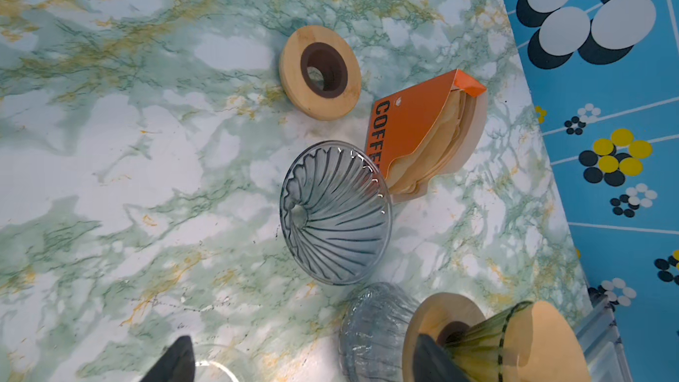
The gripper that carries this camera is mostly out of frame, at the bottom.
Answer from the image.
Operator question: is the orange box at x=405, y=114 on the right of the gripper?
yes
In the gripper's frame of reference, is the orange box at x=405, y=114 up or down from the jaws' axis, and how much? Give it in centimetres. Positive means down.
3.2
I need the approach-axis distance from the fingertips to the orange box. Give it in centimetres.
28.3
